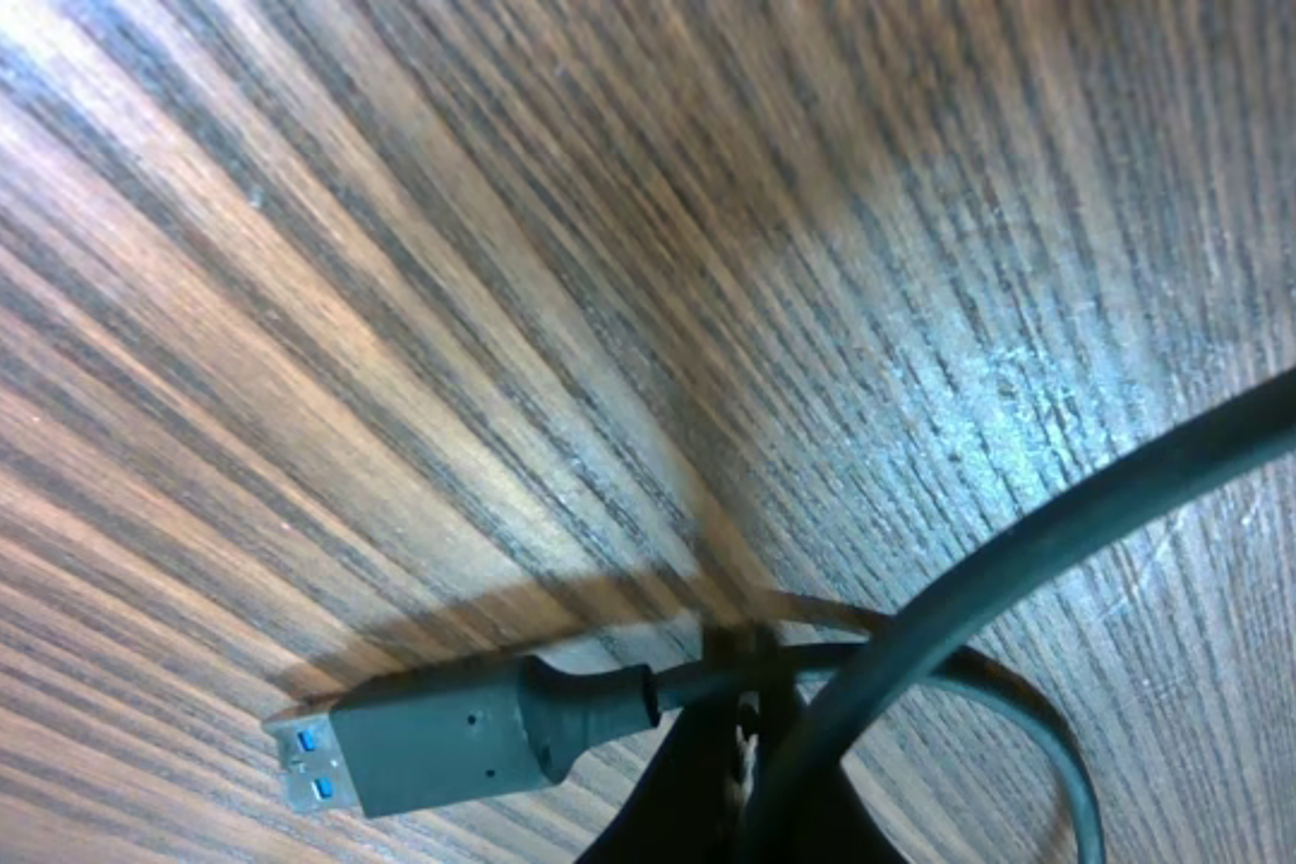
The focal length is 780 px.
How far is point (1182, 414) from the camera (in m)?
0.070
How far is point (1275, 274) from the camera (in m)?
0.061
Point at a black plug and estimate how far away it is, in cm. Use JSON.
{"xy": [469, 730], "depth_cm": 8.7}
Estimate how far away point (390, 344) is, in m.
0.062
